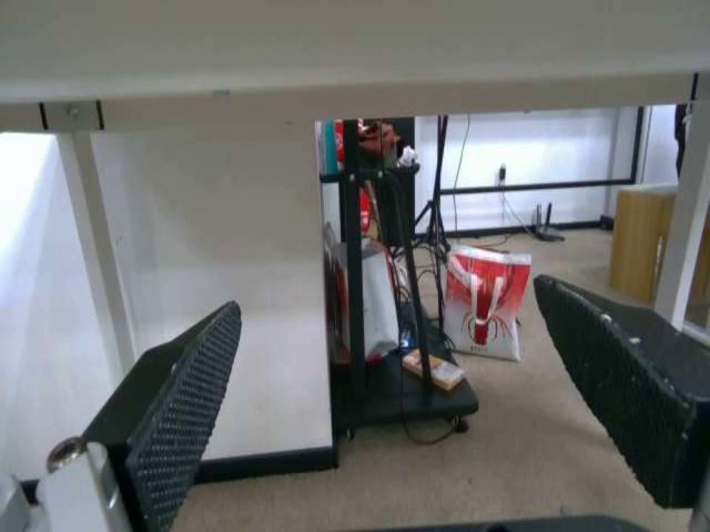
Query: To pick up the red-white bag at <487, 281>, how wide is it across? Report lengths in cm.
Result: approximately 26.3 centimeters
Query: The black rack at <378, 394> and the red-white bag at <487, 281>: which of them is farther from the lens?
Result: the red-white bag
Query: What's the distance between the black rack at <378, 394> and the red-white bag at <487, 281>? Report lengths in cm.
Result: approximately 53.8 centimeters
